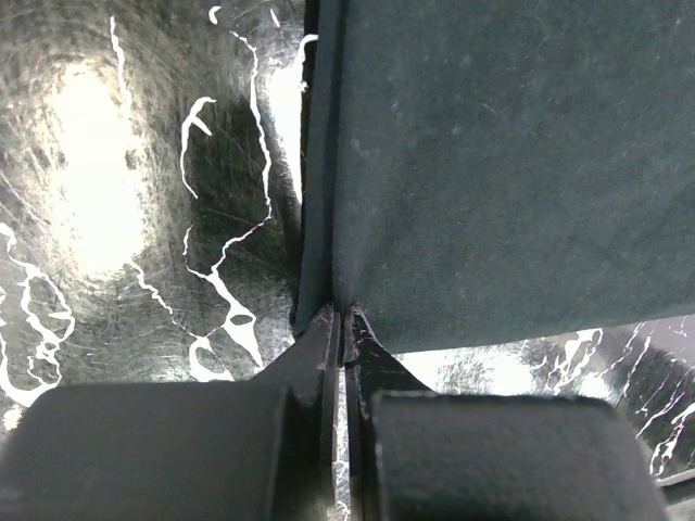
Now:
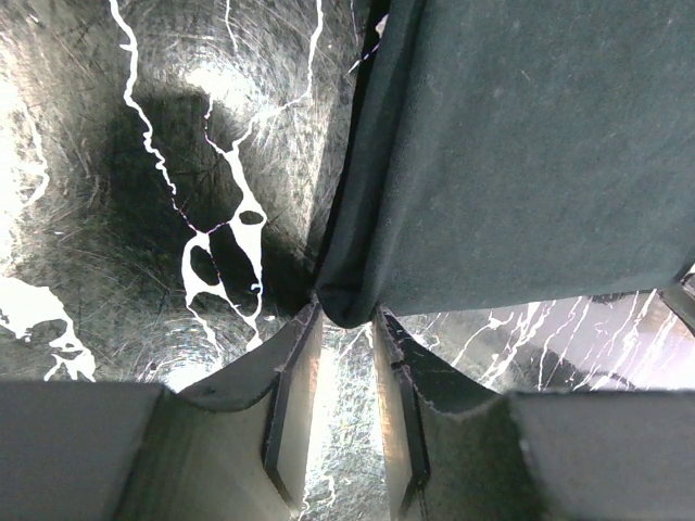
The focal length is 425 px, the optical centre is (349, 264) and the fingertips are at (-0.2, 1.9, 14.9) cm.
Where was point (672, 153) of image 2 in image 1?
out of view
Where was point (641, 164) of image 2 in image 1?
[678, 178]
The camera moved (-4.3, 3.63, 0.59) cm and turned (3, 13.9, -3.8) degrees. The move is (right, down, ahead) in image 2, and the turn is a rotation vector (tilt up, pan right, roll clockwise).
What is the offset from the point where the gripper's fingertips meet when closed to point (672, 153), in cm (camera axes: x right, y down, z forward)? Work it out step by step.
Same point in image 1: out of view, so can't triangulate
Depth: about 19.7 cm
Right of the camera: about 15.2 cm
Down from the camera: about -5.2 cm
From the fingertips = (right, down, depth) - fingertips = (15.2, -5.2, 19.7) - (-0.2, 1.9, 14.9) = (15.4, -7.1, 4.8) cm
Would closing now pinch that exact spot? no
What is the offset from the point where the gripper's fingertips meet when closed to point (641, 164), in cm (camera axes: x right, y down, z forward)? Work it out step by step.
Same point in image 1: (678, 178)
Lens distortion: small
Without the rotation = (678, 178) rotated by (-3, -13.9, 3.8) degrees = (539, 227)
Shift in x = 539 - 641 = -102 px
Pixels from centre = 539 - 349 = 190 px
Depth = (focal length * move right - pixels from centre * move ahead) / shift = (425 * (-4.3) - 190 * 0.59) / (-102) = (-1827.5 - 112.1) / (-102) = -1939.6 / (-102) = 19.0 cm
Right of the camera: about 13.3 cm
Down from the camera: about -4.5 cm
From the fingertips = (right, down, depth) - fingertips = (13.3, -4.5, 19.0) - (-0.2, 1.9, 14.9) = (13.5, -6.4, 4.1) cm
Would closing now pinch that exact spot? no
